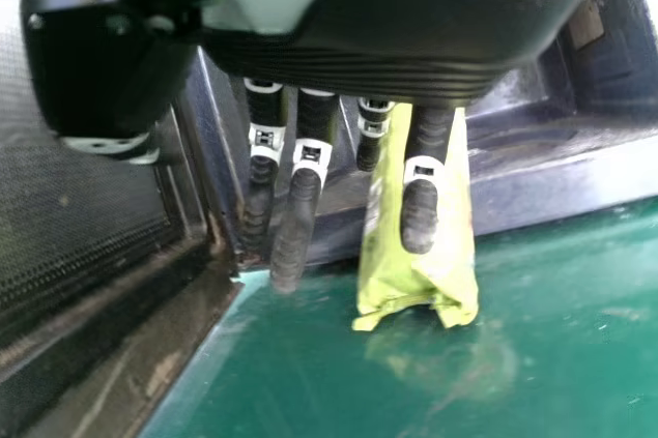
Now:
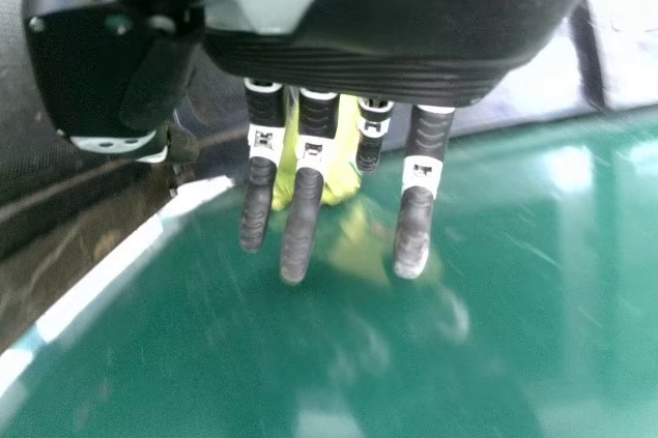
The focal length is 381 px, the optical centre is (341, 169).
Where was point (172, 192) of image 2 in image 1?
[236, 284]
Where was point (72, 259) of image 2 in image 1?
[119, 410]
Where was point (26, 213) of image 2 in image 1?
[49, 353]
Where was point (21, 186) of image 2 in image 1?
[40, 308]
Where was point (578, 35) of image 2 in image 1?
out of view
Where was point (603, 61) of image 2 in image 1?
out of view
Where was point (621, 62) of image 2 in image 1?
out of view
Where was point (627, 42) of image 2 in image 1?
out of view
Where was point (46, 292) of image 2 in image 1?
out of view
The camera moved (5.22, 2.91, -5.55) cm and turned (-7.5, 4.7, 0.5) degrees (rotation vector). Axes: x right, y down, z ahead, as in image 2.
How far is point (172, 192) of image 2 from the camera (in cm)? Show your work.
Same point in image 1: (236, 284)
Lens distortion: too large to triangulate
Estimated depth ~ 31.9 cm
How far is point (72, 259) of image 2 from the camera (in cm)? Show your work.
Same point in image 1: (119, 410)
Lens distortion: too large to triangulate
Estimated depth ~ 16.9 cm
